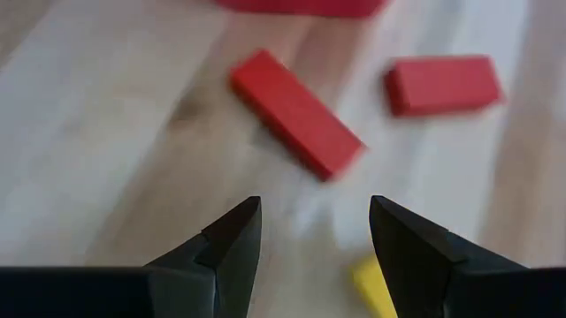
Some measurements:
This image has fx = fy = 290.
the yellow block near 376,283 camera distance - 5 inches
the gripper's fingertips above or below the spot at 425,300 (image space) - above
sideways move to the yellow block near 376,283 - 1 inch right
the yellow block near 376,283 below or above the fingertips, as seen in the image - below
